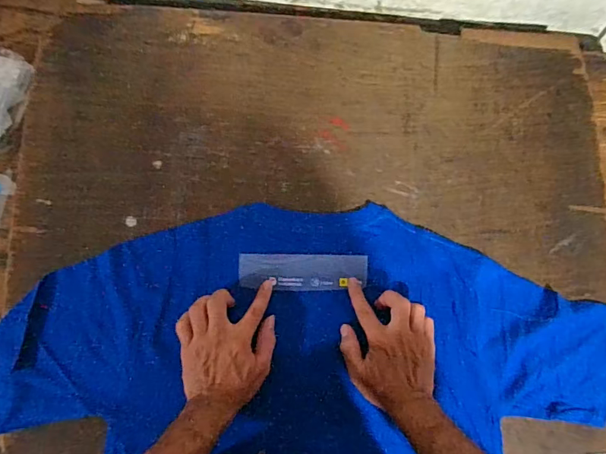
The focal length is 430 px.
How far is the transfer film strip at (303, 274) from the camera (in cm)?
56.9
